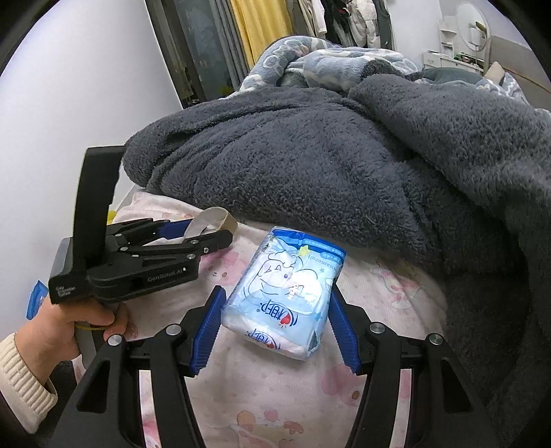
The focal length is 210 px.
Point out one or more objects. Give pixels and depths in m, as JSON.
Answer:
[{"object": "tissue pack", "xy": [284, 292], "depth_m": 0.109}, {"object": "pink bedsheet", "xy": [378, 309], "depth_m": 0.145}]

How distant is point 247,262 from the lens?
204 millimetres

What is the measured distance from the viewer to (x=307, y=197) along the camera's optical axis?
171 millimetres

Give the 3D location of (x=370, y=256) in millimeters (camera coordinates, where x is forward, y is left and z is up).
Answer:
(184, -90, -23)

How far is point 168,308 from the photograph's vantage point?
177 millimetres

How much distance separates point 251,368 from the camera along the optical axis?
132 mm

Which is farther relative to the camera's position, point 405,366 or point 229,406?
point 229,406

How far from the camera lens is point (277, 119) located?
241 millimetres

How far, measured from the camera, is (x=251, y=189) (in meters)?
0.204

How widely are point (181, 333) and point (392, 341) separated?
0.270 ft

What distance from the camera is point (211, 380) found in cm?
12.7

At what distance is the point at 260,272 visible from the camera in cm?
11.9

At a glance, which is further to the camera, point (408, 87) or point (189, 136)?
point (189, 136)

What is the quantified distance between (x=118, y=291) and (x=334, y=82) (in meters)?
0.496

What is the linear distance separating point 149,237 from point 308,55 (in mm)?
512

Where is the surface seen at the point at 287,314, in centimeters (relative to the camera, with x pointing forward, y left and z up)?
(10.2, -0.6, -4.1)

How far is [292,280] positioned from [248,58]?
1.989 meters

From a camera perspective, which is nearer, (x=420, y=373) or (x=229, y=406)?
(x=420, y=373)
